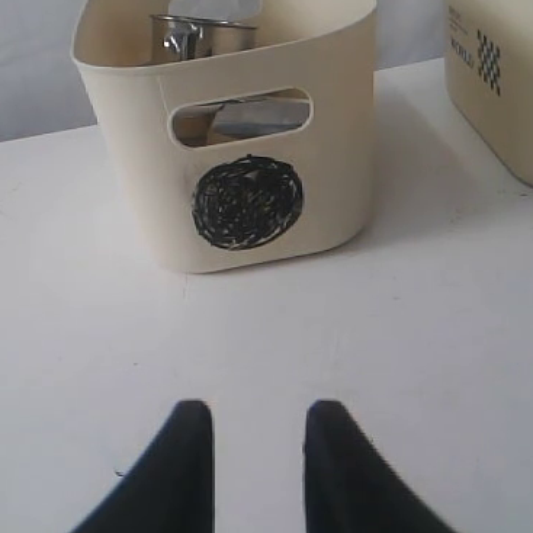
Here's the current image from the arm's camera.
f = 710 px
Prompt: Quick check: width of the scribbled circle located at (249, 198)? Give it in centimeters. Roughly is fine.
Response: 7 cm

